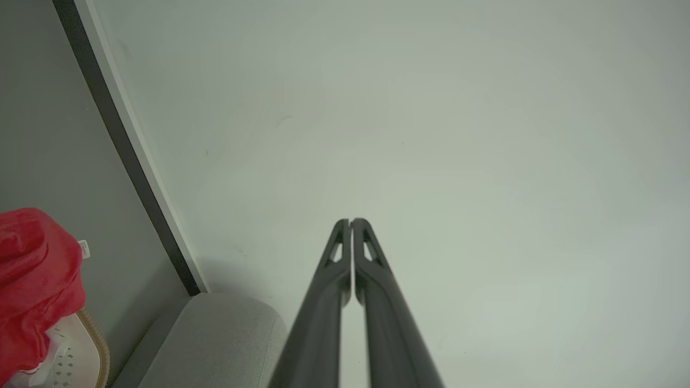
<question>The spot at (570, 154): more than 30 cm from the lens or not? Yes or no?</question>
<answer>yes</answer>
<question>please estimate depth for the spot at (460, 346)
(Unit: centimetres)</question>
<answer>77.7 cm</answer>
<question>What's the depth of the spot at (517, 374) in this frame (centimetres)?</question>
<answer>79.7 cm</answer>
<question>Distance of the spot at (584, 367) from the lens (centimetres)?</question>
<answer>73.5 cm</answer>
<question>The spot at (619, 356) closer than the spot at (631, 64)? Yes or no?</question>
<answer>no</answer>
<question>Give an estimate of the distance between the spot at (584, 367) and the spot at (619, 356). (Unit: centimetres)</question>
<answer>9.6 cm</answer>
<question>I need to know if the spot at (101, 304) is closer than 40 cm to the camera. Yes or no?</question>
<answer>no</answer>
